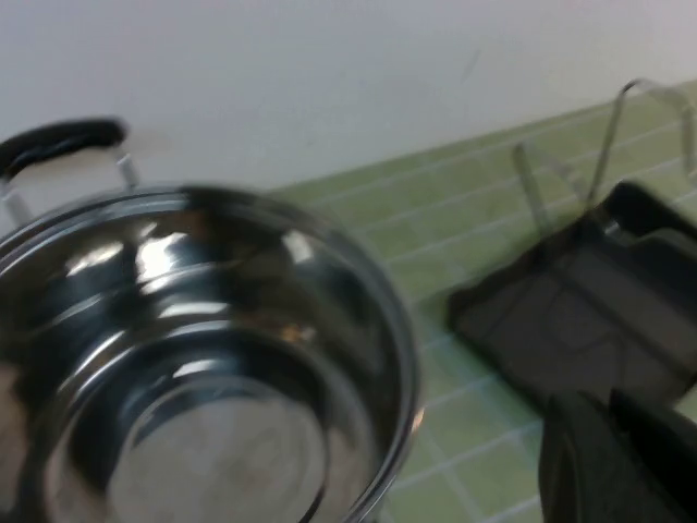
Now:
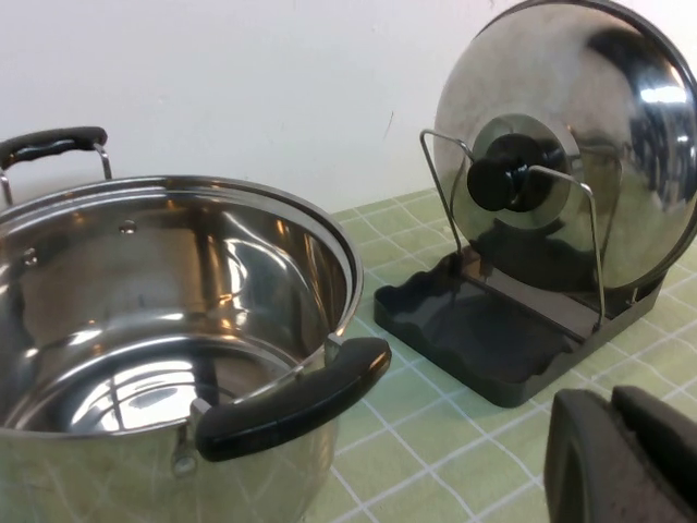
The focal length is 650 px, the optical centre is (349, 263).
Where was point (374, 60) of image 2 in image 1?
out of view
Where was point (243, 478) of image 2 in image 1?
out of view
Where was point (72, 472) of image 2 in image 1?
out of view
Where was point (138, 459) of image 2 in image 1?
out of view
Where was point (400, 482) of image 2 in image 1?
out of view
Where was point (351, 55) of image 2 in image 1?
out of view
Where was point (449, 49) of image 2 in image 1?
out of view
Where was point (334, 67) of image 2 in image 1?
out of view
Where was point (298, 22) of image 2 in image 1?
out of view
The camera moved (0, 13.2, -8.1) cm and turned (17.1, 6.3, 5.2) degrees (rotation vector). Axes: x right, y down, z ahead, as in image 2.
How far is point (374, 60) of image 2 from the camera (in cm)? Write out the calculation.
Match in image 1: out of view, so can't triangulate
Depth ≈ 61.9 cm
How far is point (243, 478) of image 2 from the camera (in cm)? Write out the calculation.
Match in image 1: out of view, so can't triangulate
Depth ≈ 31.1 cm
